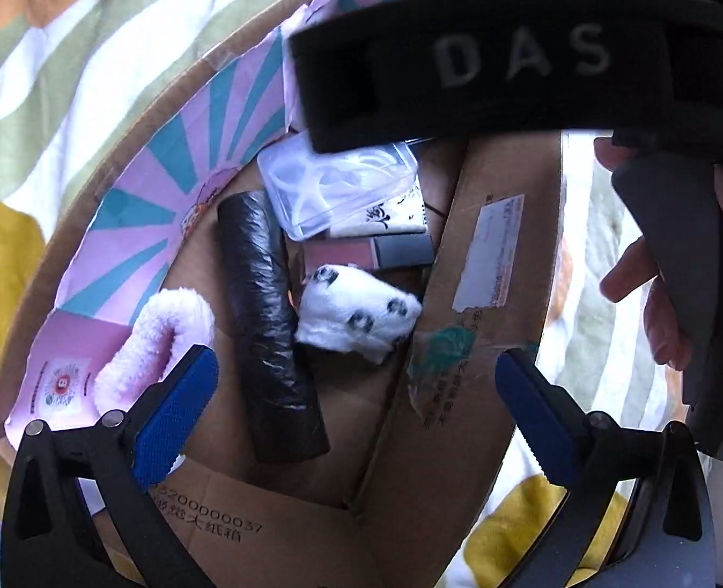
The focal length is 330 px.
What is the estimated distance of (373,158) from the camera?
19.2 cm

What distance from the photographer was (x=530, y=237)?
151 mm

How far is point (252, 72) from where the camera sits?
0.125 metres

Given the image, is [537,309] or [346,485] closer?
[537,309]

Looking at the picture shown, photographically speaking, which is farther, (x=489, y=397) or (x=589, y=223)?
(x=589, y=223)

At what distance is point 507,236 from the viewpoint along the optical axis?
0.165 meters

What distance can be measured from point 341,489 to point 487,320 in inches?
5.43

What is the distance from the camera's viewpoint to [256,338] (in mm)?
170

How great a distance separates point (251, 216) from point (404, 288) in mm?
105

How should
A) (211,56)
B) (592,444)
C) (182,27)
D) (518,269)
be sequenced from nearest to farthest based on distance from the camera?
(592,444), (211,56), (518,269), (182,27)

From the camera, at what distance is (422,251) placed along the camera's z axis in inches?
8.18

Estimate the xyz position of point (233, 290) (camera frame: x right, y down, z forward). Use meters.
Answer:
(-0.072, -0.001, 0.175)

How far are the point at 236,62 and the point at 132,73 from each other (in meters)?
0.156

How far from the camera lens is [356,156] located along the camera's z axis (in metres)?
0.190

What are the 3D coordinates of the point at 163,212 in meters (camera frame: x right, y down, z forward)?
(-0.094, -0.036, 0.133)

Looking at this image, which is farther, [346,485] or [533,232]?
[346,485]

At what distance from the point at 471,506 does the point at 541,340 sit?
0.075 meters

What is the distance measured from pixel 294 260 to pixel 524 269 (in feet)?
0.415

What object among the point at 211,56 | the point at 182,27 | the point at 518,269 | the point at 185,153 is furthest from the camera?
the point at 182,27

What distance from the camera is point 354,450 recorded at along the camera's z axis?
0.634ft

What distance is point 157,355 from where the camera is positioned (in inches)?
5.34

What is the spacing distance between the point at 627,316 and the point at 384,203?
0.338m

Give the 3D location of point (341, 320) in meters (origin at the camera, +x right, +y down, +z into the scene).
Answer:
(-0.010, 0.014, 0.169)
